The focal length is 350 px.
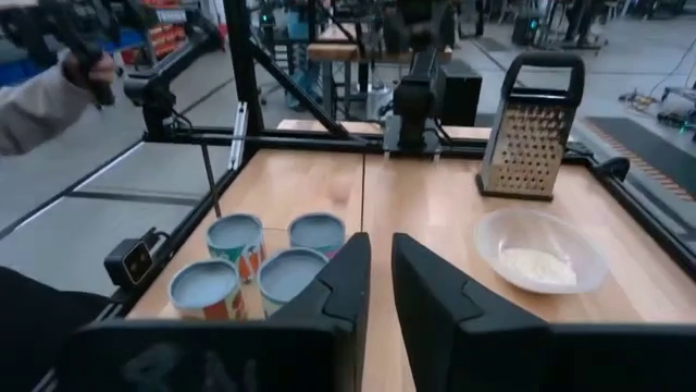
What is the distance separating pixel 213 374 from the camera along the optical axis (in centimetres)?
3.4

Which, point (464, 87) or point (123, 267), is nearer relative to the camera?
point (123, 267)

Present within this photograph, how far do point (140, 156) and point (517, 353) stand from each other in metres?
3.271

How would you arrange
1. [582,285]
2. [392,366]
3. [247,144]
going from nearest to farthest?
1. [392,366]
2. [582,285]
3. [247,144]

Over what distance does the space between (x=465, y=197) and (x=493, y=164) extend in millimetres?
75

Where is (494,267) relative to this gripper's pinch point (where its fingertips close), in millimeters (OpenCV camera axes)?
(180, 76, 340)

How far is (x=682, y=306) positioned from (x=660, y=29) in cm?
700.6

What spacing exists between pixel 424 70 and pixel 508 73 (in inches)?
7.34

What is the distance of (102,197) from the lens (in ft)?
7.483

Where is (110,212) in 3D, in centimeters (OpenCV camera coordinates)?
(-144.4, 11.5, 211.7)

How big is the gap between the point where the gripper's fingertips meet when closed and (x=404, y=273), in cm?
2.0

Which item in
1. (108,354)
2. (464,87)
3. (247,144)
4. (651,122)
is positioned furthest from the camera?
(651,122)

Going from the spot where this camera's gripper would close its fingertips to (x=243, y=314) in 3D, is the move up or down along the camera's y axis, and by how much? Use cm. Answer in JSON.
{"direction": "down", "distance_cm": 10.0}

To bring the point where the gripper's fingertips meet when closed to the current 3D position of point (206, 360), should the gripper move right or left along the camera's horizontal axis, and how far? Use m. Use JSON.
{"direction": "left", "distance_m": 0.024}

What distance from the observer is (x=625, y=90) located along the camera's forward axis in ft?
12.521

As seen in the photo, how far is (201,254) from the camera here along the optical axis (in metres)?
0.519

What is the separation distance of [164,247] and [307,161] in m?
0.349

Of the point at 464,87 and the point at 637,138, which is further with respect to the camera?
the point at 637,138

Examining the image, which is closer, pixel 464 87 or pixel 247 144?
pixel 247 144

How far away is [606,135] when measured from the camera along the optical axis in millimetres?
2979

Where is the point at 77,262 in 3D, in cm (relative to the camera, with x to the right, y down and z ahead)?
(-135.0, 34.6, 173.5)

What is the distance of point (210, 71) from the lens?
453.1 cm

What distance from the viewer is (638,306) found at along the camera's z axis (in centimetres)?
42.7

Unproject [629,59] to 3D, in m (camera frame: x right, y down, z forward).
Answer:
(3.727, -1.773, 4.549)

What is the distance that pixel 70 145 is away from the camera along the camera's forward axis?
3017 mm

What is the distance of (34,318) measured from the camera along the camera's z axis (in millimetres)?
569

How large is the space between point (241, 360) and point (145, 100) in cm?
92.1
